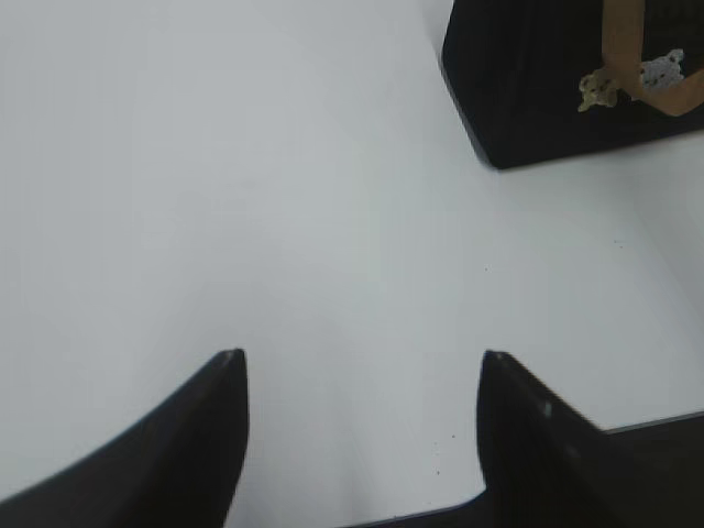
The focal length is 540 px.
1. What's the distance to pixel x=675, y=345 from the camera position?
That's 13.9 inches.
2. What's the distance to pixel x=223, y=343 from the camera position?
That's 14.0 inches.
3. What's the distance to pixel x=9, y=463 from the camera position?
That's 12.3 inches.
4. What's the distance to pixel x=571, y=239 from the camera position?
That's 15.8 inches.
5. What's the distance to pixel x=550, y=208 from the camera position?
That's 16.5 inches.
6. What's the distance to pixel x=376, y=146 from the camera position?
That's 17.9 inches.
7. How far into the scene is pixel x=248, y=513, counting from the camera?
The camera is 11.7 inches from pixel x=248, y=513.
